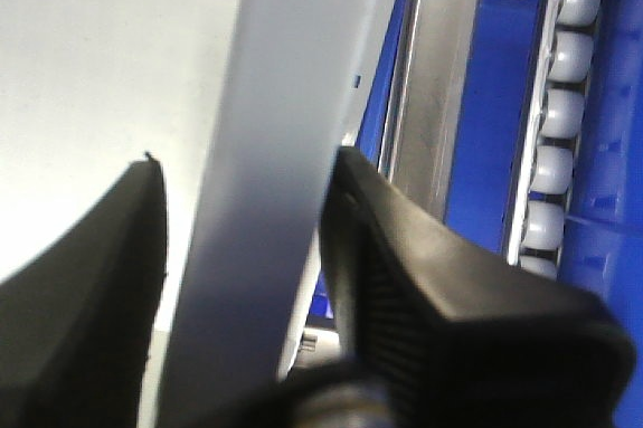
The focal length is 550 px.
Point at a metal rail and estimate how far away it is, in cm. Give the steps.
Pixel: (431, 81)
Opposite edges: (396, 66), (464, 76)
Span in the image = √((464 - 396)² + (76 - 66)²) = 69 px
Physical span ≈ 3.7 cm
Distance = focal length × physical span / span in the image = 550 × 3.7 / 69 = 29.5 cm
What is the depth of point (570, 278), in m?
0.326
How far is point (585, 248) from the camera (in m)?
0.307
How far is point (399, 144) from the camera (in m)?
0.295
